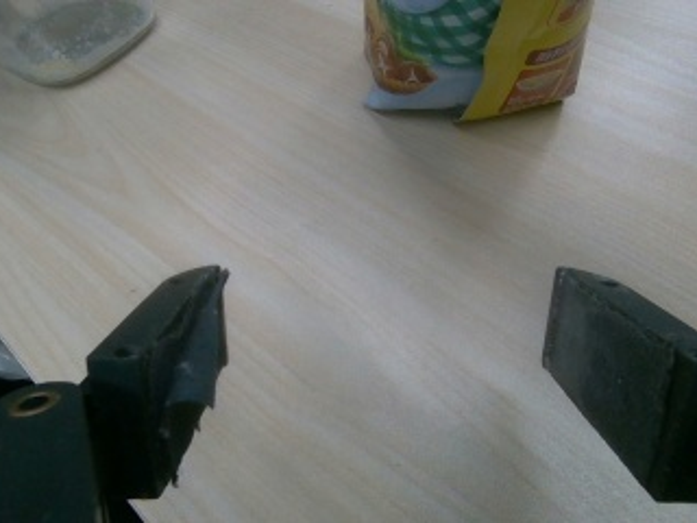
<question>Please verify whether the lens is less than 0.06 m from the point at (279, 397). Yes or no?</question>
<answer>no</answer>
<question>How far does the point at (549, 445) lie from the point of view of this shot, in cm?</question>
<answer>12.7 cm, roughly.</answer>
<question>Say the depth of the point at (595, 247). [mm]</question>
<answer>153 mm or so.</answer>
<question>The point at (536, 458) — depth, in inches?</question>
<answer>It's about 4.9 in away.</answer>
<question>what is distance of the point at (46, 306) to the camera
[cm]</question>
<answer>That's 16.3 cm.</answer>
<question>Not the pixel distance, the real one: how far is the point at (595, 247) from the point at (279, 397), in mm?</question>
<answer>Roughly 110 mm.</answer>
